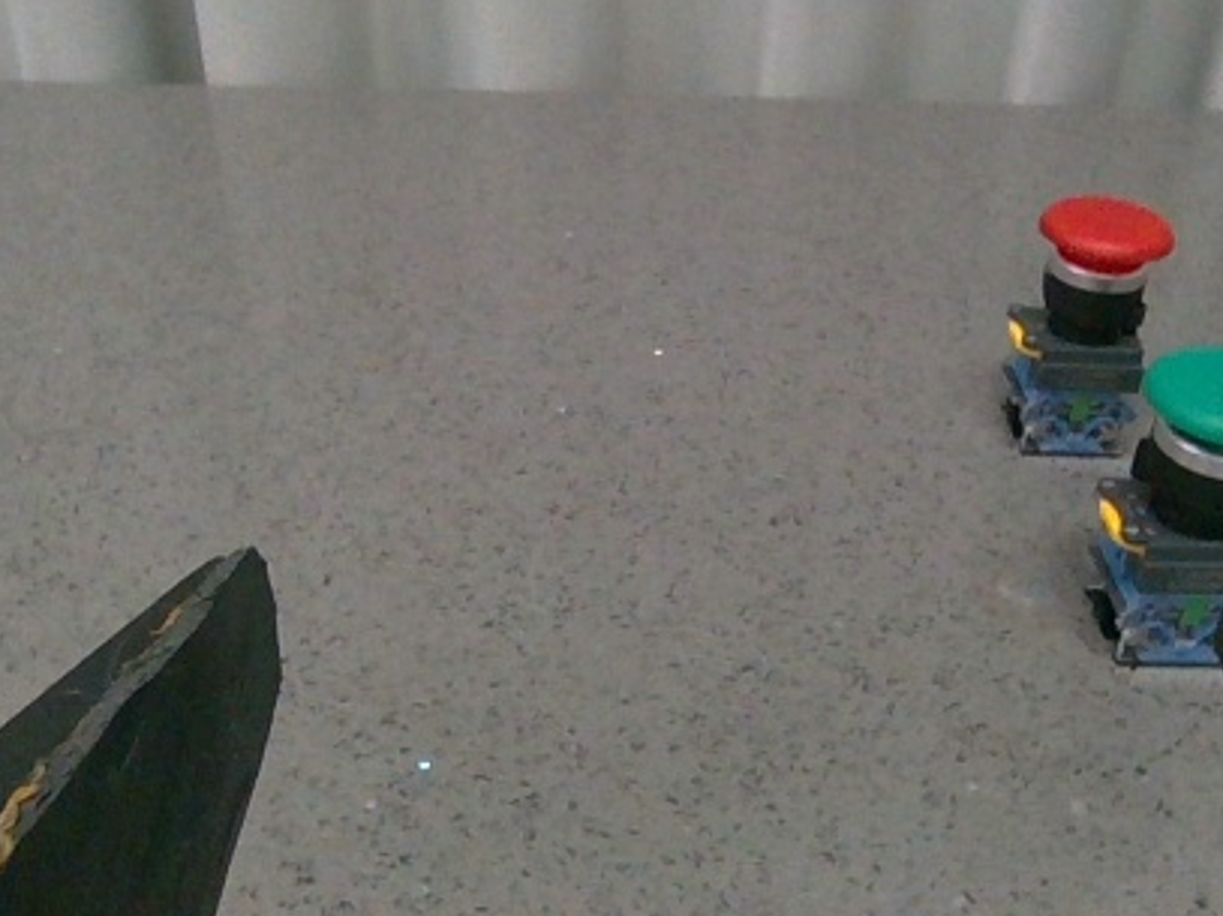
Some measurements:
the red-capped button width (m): 0.036
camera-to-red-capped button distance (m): 0.351
